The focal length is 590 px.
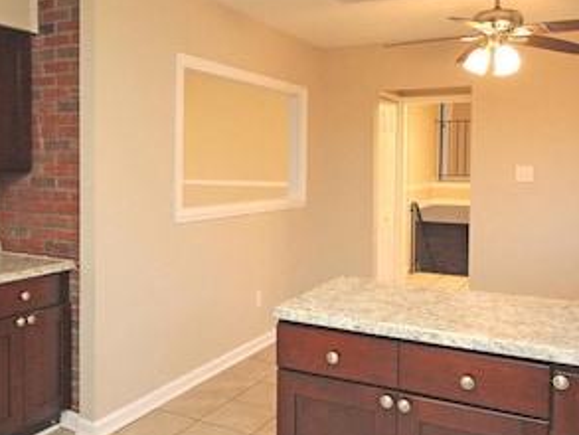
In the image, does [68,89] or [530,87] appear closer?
[68,89]

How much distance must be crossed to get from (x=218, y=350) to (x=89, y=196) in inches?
62.8

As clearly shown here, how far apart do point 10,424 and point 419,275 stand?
18.0 ft

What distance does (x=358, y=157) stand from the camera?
5266mm

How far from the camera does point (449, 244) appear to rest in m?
7.58

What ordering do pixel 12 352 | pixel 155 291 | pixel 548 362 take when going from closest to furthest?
1. pixel 548 362
2. pixel 12 352
3. pixel 155 291

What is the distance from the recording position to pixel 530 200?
4.66 meters

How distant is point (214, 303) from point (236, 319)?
34 centimetres

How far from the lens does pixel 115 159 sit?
305cm

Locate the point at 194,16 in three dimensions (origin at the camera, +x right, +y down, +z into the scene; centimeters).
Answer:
(-60, -126, 360)

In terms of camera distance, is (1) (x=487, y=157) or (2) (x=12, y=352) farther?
(1) (x=487, y=157)

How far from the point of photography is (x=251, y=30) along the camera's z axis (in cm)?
422

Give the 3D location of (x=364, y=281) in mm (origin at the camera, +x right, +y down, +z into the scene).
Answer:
(311, 265, 2508)

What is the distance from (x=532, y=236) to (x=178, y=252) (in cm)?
278

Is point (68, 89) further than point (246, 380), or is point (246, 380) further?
point (246, 380)

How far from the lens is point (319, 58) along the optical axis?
526 cm

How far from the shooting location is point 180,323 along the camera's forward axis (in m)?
3.66

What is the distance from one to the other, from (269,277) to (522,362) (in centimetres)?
303

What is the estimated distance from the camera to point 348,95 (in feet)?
17.3

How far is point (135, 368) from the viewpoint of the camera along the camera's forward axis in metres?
3.31

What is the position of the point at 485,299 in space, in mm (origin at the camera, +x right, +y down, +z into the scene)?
(734, 305, 2276)

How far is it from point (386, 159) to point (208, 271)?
2469mm

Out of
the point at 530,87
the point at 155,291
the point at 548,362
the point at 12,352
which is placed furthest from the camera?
the point at 530,87
